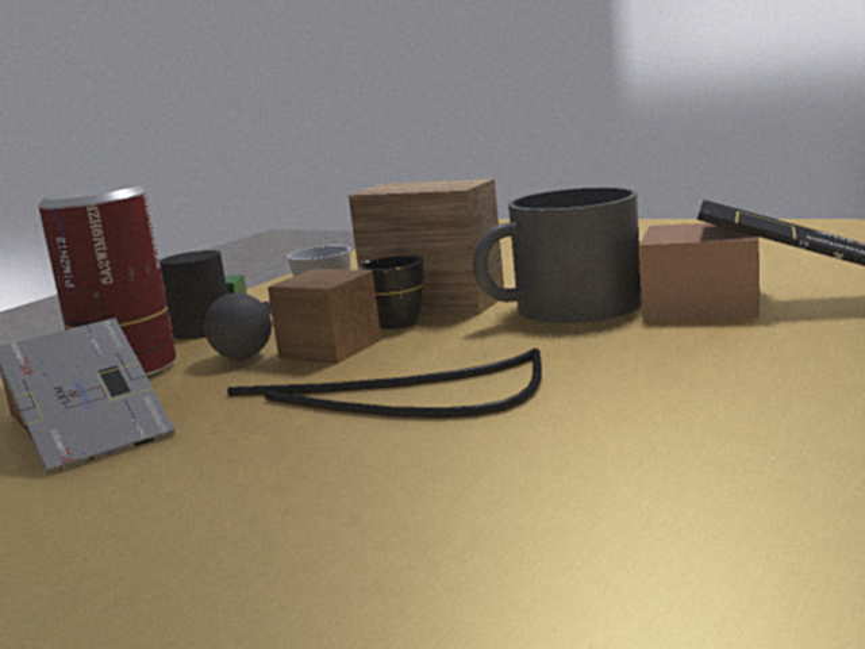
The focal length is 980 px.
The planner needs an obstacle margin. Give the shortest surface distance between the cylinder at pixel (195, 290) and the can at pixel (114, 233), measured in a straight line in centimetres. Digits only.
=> 3.8
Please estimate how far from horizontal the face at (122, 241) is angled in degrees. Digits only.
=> 90
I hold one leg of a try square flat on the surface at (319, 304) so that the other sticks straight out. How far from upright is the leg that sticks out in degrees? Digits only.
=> 90
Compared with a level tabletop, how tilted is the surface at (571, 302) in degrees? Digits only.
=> 90
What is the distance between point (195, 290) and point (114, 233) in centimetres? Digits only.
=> 11.3
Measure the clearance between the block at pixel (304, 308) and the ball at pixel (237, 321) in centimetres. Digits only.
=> 0.5
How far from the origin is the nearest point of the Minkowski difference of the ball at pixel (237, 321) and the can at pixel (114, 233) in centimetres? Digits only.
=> 2.3
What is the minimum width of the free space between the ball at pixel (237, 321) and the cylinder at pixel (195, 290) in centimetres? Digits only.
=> 5.2
